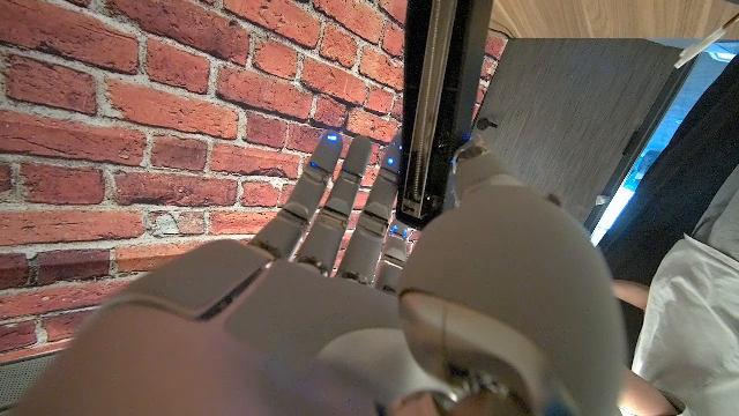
Prompt: Give me the depth of the point at (425, 341).
Response: 51mm

Prompt: Let me know the depth of the point at (295, 362).
Response: 54mm

Prompt: The point at (295, 362) is how far from the point at (425, 341)?
Response: 27mm

Prompt: Could you estimate how far the point at (140, 328) is from the camera?
Response: 49mm

Prompt: Could you estimate how far the point at (260, 369) is from the camera?
Response: 51mm

